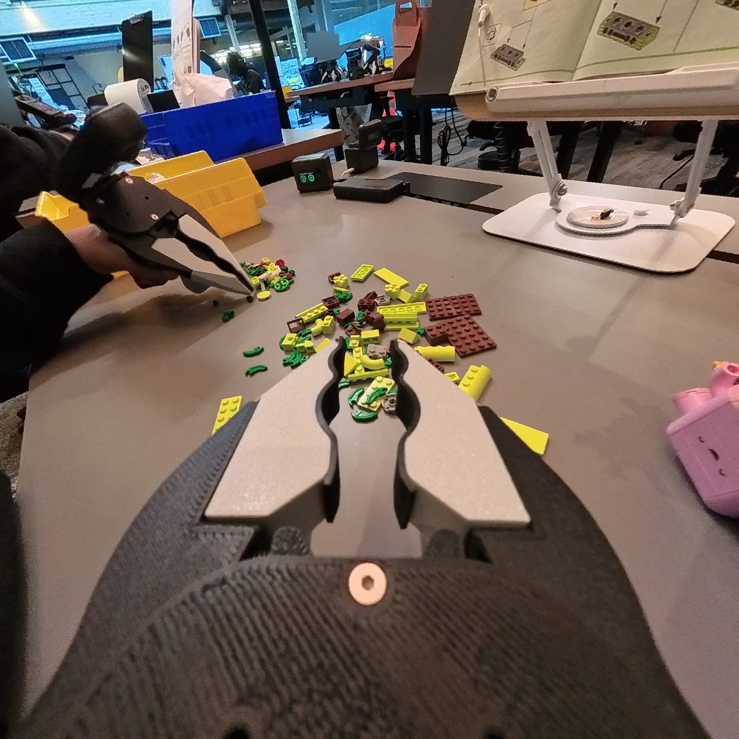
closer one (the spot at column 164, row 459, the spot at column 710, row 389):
the spot at column 710, row 389
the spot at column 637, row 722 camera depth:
3.8 centimeters
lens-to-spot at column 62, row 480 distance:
22.0 centimeters
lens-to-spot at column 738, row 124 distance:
125.3 centimeters
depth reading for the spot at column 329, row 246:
45.0 centimeters
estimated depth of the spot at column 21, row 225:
62.2 centimeters
